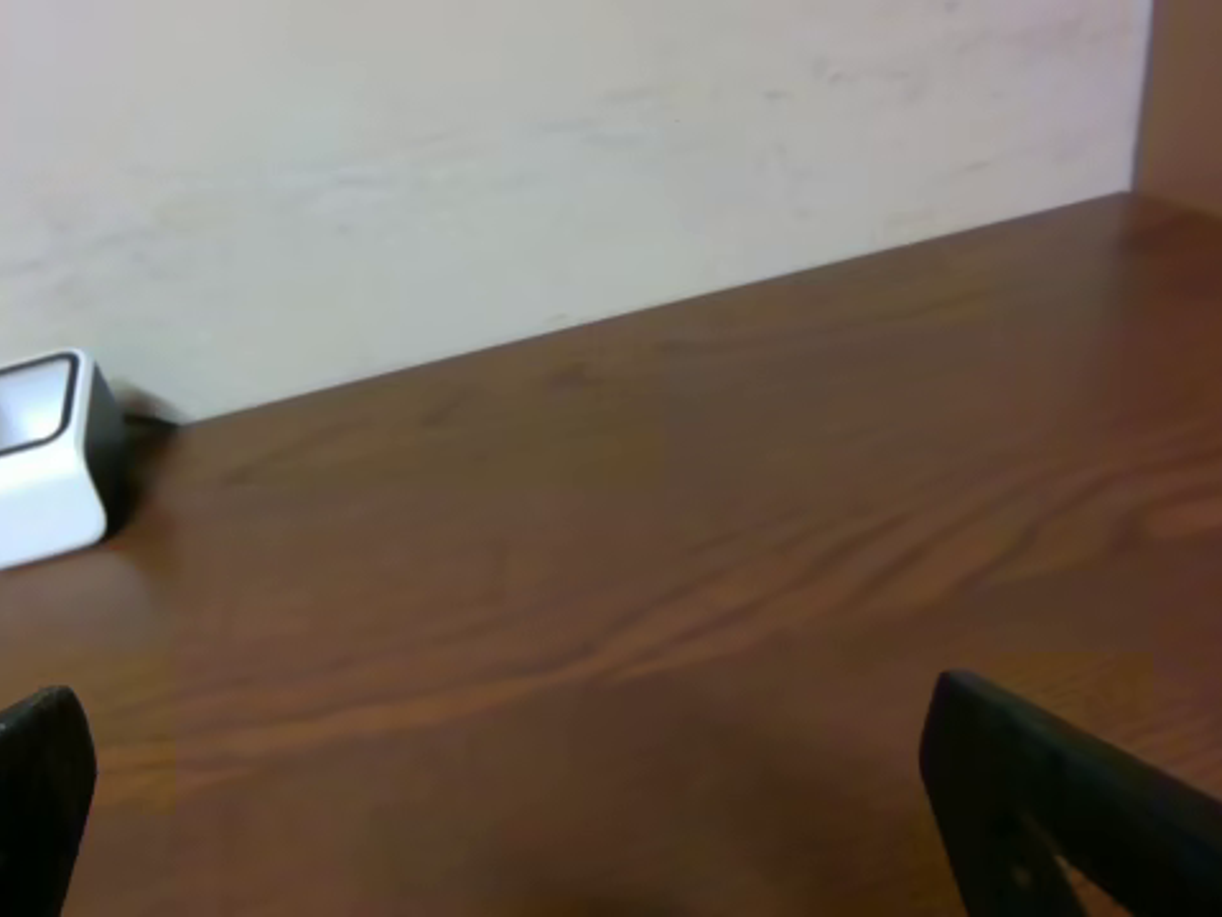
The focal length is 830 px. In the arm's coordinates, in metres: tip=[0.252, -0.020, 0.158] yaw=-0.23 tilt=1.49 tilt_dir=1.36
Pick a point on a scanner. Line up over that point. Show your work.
Scanner: pixel (26, 462)
Spot straight below the gripper: below the image
Error right in the image ≈ -0.288 m
Error up in the image ≈ 0.330 m
Image right, in the arm's axes = (cos(yaw), sin(yaw)) = (cos(-0.23), sin(-0.23)) = (0.974, -0.228)
Image up, in the arm's axes = (-sin(yaw), cos(yaw)) = (0.228, 0.974)
Move = error right · image right + error up · image up = -0.288 · (0.974, -0.228) + 0.330 · (0.228, 0.974) = (-0.205, 0.387) m
New position = tip + move = (0.252, -0.020) + (-0.205, 0.387) = (0.047, 0.367) m
Length of the move = √((-0.205)² + 0.387²) = 0.438 m
Lined up already (within 0.02 m)? 0.438 ≥ 0.02, so no
